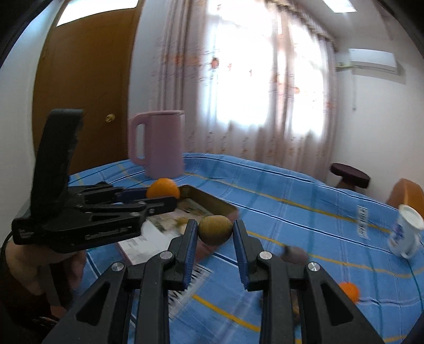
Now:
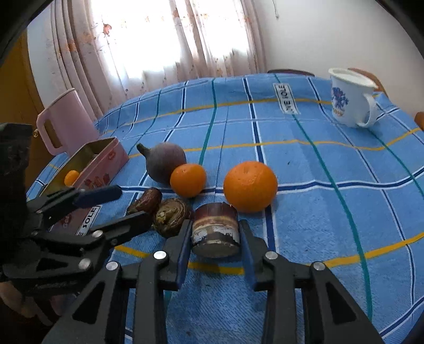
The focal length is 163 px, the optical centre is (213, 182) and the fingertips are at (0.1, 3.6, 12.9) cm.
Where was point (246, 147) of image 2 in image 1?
[336, 264]
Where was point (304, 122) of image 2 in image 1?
[369, 248]
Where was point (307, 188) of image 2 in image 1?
[366, 302]
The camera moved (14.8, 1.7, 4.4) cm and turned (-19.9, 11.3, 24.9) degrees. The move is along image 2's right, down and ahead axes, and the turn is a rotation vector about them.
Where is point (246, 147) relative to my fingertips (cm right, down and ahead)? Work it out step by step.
In image 1: (336, 264)
Lens distortion: too large to triangulate
Estimated depth ≈ 20.8 cm
Right of the camera ≈ 4.3 cm
Down from the camera ≈ -4.6 cm
Offset = (right, down, depth) - fingertips = (4.3, -4.6, 20.8) - (0.1, 3.6, 12.9) = (4.2, -8.2, 7.9) cm
Is that point where the fingertips would close? no
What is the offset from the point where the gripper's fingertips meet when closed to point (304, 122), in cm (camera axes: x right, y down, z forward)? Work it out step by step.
In image 1: (369, 248)
Lens distortion: too large to triangulate
Estimated depth ≈ 23.5 cm
Right of the camera ≈ 15.5 cm
Down from the camera ≈ -10.4 cm
Offset = (right, down, depth) - fingertips = (15.5, -10.4, 23.5) - (0.1, 3.6, 12.9) = (15.4, -14.0, 10.6) cm
Is that point where the fingertips would close? no
